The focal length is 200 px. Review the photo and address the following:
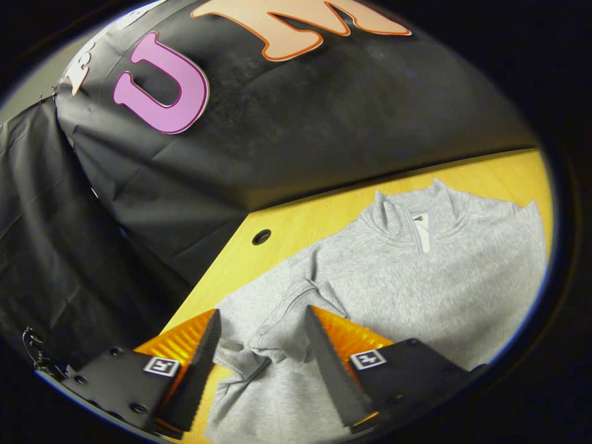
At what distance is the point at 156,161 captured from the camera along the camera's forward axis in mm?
403

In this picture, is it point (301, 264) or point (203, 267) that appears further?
point (203, 267)

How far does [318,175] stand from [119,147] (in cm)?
56.9

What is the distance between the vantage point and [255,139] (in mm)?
371

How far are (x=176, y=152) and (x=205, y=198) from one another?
0.542 ft

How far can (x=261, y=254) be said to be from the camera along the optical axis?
39.3 cm

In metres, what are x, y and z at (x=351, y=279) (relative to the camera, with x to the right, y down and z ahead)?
(0.074, 0.081, 0.238)

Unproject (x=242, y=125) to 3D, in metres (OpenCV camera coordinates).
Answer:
(-0.099, -0.226, 0.349)

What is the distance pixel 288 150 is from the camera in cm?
38.0

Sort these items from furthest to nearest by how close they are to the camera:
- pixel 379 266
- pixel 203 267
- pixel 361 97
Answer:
1. pixel 203 267
2. pixel 361 97
3. pixel 379 266

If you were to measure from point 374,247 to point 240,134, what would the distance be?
348 millimetres

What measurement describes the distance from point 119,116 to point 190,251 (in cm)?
55.1

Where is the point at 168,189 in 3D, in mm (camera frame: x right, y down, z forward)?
(-359, -110, 470)

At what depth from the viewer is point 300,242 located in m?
0.37

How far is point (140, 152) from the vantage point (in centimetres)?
38.3

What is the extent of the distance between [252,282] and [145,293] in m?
0.56

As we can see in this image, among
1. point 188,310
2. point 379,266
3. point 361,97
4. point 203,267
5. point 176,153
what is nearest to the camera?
point 379,266

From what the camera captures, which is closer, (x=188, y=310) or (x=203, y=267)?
(x=188, y=310)

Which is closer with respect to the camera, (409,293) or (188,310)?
(409,293)

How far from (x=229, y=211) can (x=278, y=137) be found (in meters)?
0.28

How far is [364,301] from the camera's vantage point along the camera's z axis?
0.660 feet

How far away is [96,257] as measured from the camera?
1.301 feet

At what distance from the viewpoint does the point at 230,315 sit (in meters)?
0.26
